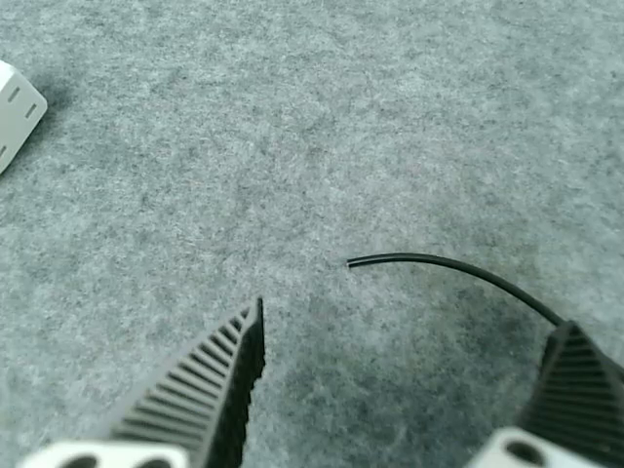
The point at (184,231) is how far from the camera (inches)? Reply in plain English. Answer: The point at (184,231) has a depth from the camera of 7.1 inches.
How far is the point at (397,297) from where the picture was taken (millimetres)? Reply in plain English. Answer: The depth of the point at (397,297) is 169 millimetres.
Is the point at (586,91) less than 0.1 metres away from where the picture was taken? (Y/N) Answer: N
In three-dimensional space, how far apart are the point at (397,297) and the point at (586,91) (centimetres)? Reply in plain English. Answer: The 3D distance between the point at (397,297) and the point at (586,91) comes to 14.2 centimetres.
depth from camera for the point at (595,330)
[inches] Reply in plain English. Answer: Along the camera's viewing axis, the point at (595,330) is 6.5 inches out.
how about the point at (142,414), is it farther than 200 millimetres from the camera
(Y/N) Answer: N
